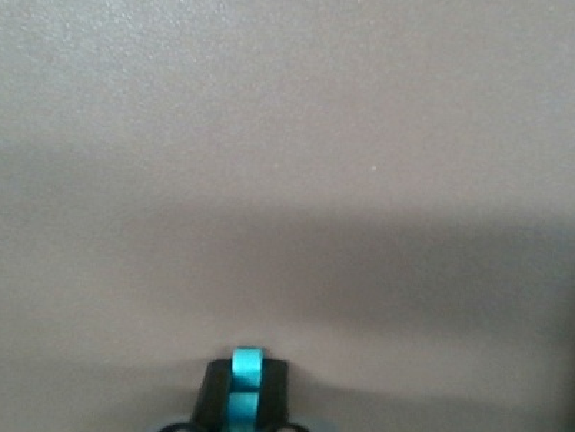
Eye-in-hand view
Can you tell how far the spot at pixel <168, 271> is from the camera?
about 15.6 cm
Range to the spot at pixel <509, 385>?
about 15.7 cm
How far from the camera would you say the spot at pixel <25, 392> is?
about 16.3 cm
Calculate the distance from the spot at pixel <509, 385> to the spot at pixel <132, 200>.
about 11.8 cm
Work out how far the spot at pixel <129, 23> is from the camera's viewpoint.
about 14.7 cm
